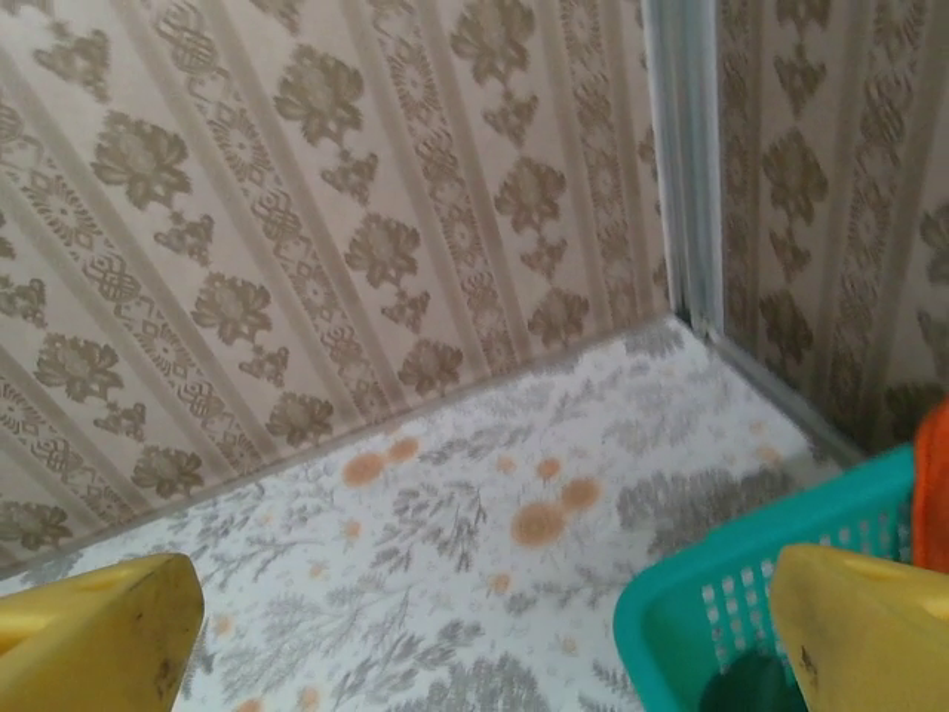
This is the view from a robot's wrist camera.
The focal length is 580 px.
Prompt: how far should the hand go to the side and up or down to be in front of the teal basket located at (x=693, y=611)
Answer in a sentence.
Response: The alignment correction needed for the teal basket located at (x=693, y=611) in the end effector's frame is 102 mm to the right and 155 mm down.

Prompt: how far forward along the gripper's axis is the teal basket located at (x=693, y=611) relative to the finger tips
Answer in a sentence.
Response: The teal basket located at (x=693, y=611) lies ahead of the gripper tips, along the gripper axis, by 127 mm.

Prompt: Please say if the orange fabric located at (x=927, y=534) is on the left or right of the tool. Answer in a sentence.
Response: To line up with the orange fabric located at (x=927, y=534), the gripper must shift right.

